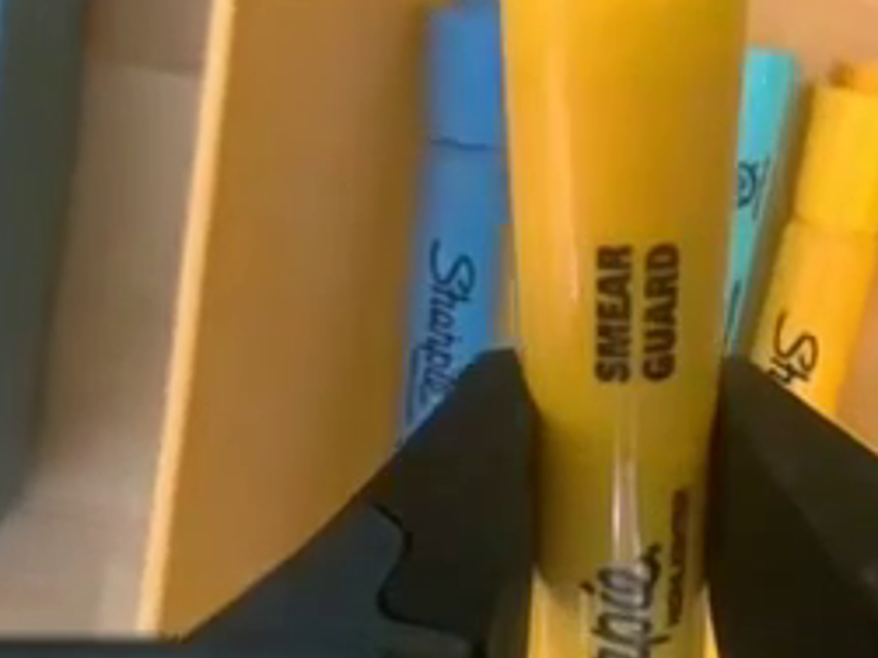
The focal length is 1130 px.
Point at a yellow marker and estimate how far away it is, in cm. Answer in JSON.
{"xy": [858, 117], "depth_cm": 19.3}
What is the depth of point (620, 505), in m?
0.090
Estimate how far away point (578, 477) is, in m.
0.090
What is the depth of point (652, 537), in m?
0.091
